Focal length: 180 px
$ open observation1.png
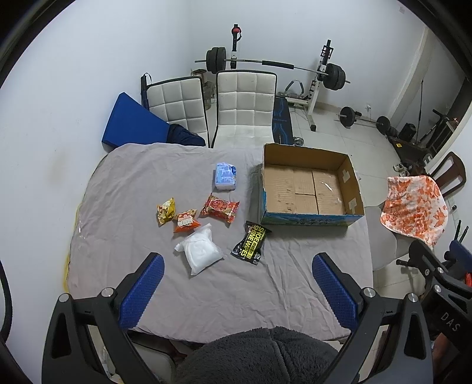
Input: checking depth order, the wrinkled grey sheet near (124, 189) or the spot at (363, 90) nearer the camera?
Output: the wrinkled grey sheet near (124, 189)
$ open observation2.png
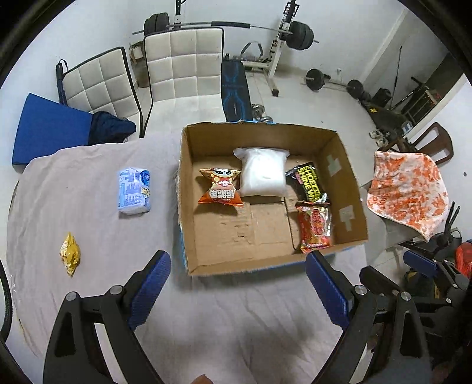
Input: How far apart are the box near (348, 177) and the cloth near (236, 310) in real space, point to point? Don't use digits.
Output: three hundred fifty-one millimetres
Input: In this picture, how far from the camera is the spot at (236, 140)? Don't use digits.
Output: three hundred fifty-one millimetres
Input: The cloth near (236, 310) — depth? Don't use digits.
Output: three hundred millimetres
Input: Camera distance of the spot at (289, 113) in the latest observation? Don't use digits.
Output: one thousand five hundred two millimetres
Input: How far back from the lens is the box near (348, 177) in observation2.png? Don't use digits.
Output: three hundred twenty-nine millimetres
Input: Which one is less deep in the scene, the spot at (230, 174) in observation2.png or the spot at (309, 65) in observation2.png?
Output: the spot at (230, 174) in observation2.png
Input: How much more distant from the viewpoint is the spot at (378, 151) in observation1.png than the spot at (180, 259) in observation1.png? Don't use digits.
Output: one thousand three hundred eleven millimetres
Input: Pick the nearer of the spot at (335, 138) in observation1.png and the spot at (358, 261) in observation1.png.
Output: the spot at (358, 261) in observation1.png
